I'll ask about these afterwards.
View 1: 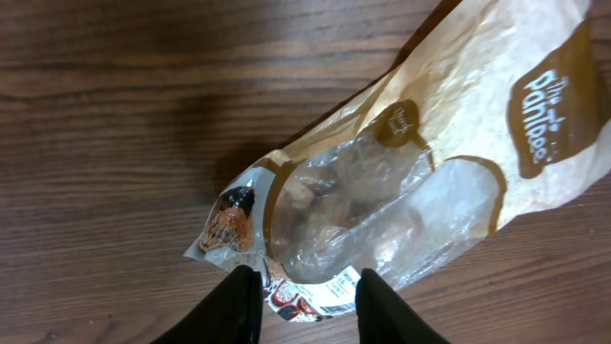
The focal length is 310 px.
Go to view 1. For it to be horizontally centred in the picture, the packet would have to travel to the left.
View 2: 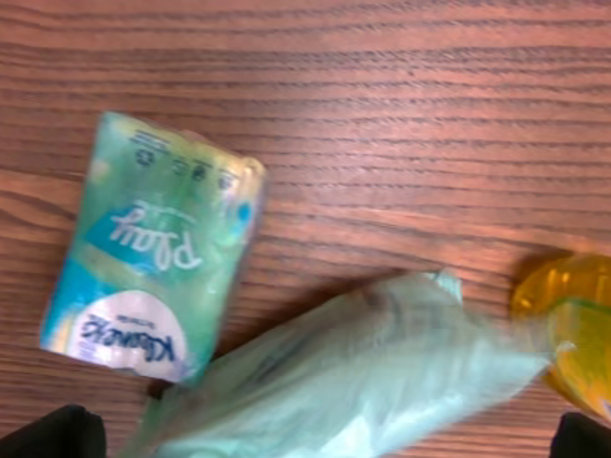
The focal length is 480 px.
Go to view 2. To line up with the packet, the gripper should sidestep left.
